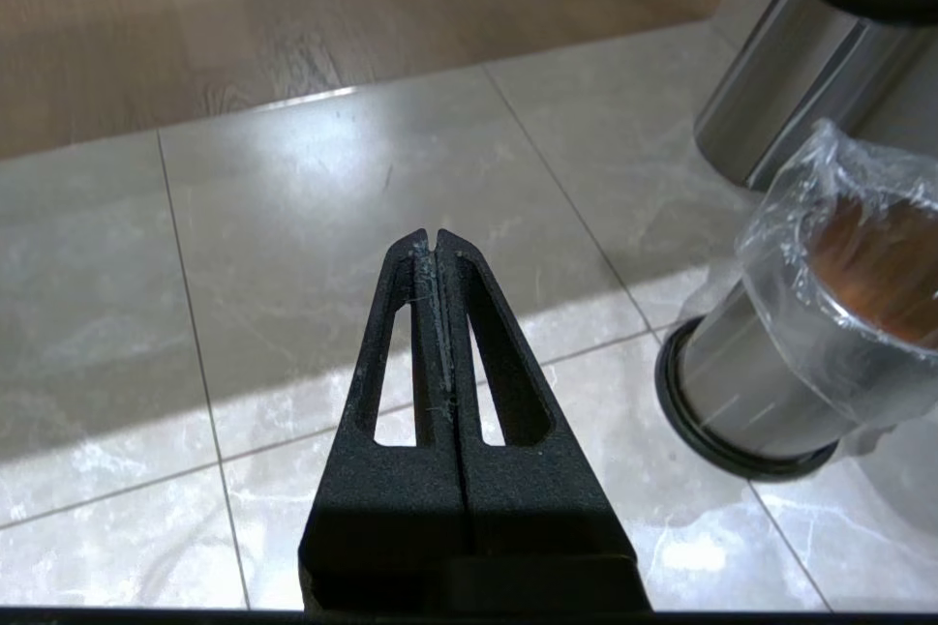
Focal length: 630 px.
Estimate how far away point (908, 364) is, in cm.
51.8
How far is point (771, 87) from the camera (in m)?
0.923
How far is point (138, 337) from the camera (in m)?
0.866
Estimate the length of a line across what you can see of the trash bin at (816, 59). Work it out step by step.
Actual span: about 20.3 cm
Edges: (764, 13), (872, 108)
Span in the image = sqrt((872 - 764)^2 + (108 - 13)^2) = 144 px
